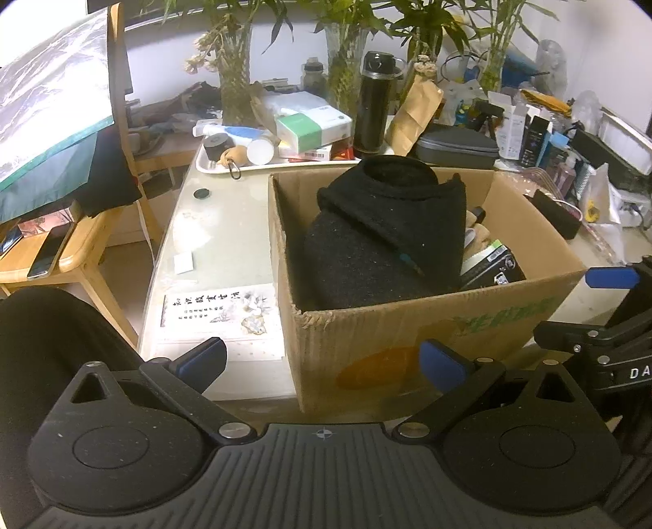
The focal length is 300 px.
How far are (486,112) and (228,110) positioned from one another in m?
0.668

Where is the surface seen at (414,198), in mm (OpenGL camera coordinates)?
(61, 48, -191)

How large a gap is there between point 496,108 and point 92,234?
1003 mm

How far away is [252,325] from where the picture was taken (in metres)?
0.352

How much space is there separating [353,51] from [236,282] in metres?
0.568

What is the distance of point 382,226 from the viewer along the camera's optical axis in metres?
0.190

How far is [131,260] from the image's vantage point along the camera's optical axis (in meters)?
1.042

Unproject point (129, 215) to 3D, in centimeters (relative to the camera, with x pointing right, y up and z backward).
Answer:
(-72.4, 21.1, -95.2)

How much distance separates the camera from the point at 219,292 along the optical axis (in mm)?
382

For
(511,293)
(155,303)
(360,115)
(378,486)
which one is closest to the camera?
(378,486)

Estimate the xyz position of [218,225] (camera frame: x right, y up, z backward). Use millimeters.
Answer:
(-172, 76, -474)

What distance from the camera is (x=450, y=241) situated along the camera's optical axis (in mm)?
202

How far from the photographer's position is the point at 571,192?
55.8 centimetres

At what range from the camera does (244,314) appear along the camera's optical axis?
0.362 metres

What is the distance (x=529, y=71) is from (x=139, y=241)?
1.838 metres

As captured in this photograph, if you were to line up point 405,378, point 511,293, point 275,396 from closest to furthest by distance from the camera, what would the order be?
point 511,293, point 405,378, point 275,396

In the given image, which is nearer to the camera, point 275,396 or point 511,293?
point 511,293

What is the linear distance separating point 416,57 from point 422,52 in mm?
26

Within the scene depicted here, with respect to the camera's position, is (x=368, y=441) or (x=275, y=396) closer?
(x=368, y=441)

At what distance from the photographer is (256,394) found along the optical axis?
0.973 ft

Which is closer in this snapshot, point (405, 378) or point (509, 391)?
point (509, 391)

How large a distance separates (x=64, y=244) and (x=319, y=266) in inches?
22.66

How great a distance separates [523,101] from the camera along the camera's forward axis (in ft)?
2.299
